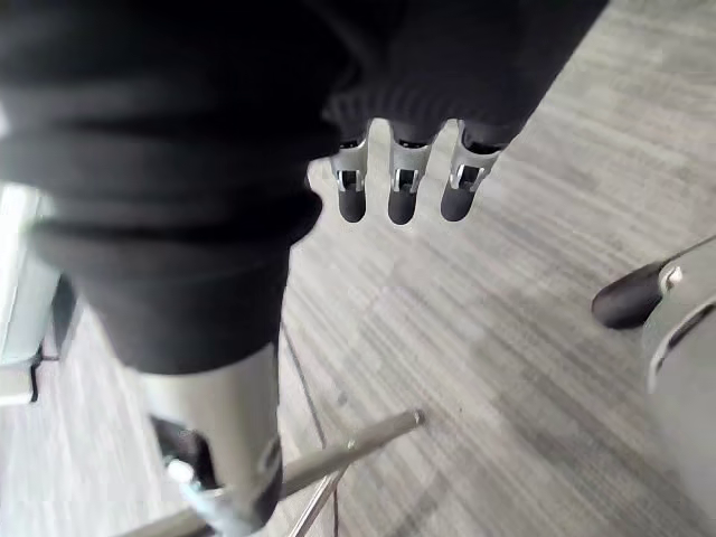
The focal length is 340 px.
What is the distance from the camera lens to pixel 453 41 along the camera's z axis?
63 millimetres

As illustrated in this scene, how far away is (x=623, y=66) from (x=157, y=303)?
707 mm

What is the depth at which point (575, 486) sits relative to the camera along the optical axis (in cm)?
51.2

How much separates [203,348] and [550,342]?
59.6 cm

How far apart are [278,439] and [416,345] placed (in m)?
0.601

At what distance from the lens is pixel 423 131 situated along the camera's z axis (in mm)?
106

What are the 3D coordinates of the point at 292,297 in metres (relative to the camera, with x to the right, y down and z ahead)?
(-0.161, 0.046, 0.966)

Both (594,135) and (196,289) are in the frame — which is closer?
(196,289)

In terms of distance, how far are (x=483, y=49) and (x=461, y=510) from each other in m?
0.741

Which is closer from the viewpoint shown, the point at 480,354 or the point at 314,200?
the point at 314,200

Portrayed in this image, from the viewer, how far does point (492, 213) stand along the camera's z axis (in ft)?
1.999

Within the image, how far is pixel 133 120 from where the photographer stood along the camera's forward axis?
0.045 metres

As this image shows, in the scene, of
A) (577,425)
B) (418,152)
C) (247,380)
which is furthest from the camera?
(577,425)

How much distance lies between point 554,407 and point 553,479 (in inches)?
4.39

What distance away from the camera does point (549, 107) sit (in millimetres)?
562

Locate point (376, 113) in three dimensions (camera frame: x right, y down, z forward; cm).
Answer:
(0.7, -4.1, 8.3)

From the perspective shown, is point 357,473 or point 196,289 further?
point 357,473

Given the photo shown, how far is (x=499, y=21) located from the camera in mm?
61

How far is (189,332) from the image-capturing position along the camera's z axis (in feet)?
0.231

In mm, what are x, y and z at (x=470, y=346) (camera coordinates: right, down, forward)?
(225, 121, 626)

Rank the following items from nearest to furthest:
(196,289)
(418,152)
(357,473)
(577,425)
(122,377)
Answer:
(196,289), (418,152), (577,425), (357,473), (122,377)

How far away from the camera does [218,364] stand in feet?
0.271

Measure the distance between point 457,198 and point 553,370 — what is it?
502mm
